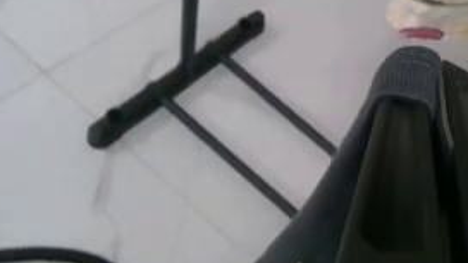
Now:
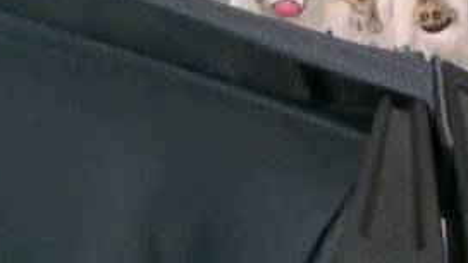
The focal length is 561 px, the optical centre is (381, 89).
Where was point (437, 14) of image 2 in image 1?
out of view
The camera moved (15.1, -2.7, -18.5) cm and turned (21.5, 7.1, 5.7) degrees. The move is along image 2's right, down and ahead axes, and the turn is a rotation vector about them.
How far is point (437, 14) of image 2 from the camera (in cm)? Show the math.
Match in image 1: out of view, so can't triangulate
Depth ≈ 56.6 cm
